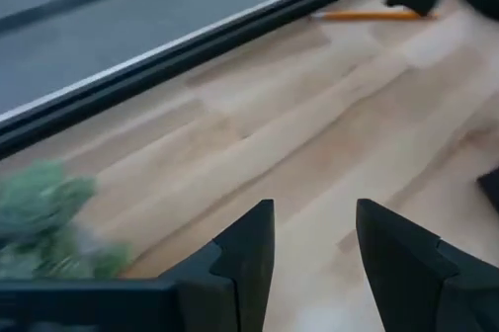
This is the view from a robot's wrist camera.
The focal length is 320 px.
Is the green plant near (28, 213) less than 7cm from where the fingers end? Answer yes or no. no
